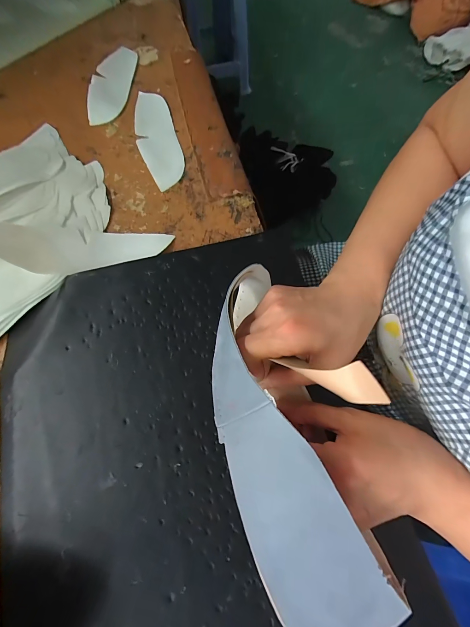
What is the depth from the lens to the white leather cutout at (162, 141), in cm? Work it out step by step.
Edge pixels: (140, 91), (170, 188)
Actual span across the view ≈ 15.0 cm
Span in the image = sqrt((170 - 140)^2 + (188 - 91)^2) = 102 px
Focal length ≈ 280 px
Distance = focal length * actual span / span in the image = 280 * 15.0 / 102 = 41.2 cm
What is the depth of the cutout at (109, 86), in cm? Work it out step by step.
Edge pixels: (120, 47), (99, 125)
Actual span across the view ≈ 13.1 cm
Span in the image = sqrt((120 - 99)^2 + (125 - 47)^2) = 81 px
Distance = focal length * actual span / span in the image = 280 * 13.1 / 81 = 45.3 cm
